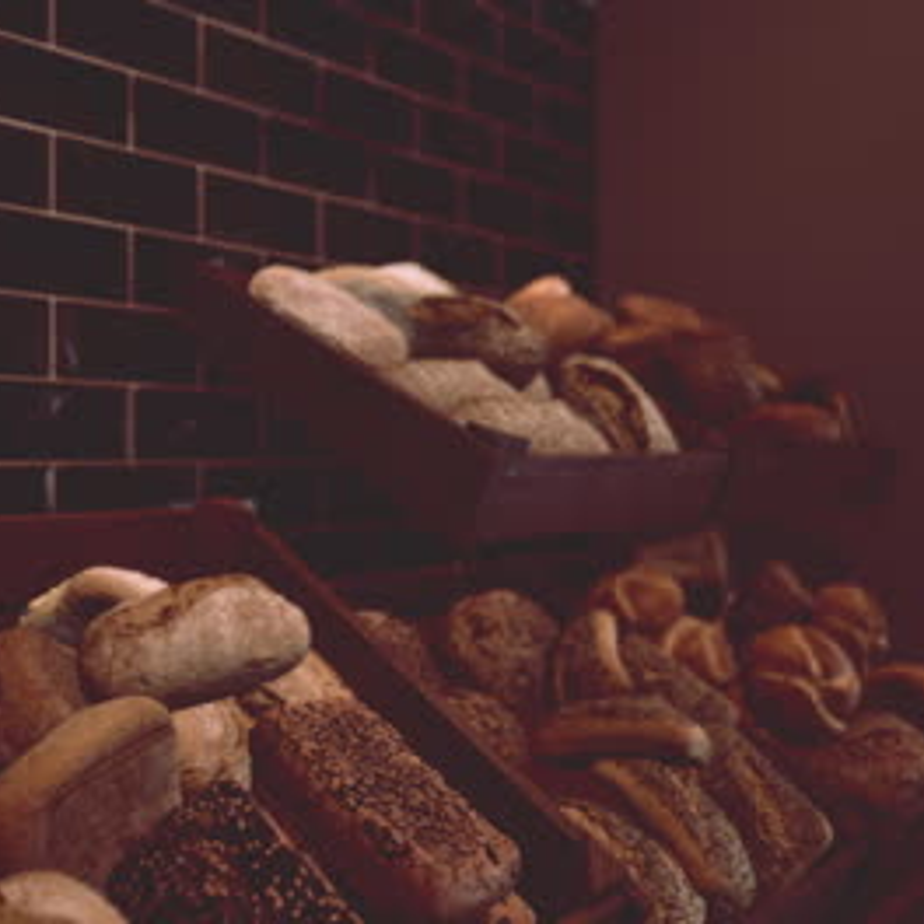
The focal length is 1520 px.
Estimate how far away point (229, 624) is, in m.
1.365
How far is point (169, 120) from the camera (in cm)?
195.1
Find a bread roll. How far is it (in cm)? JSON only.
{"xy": [194, 642], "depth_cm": 133.8}
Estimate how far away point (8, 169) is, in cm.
176.7
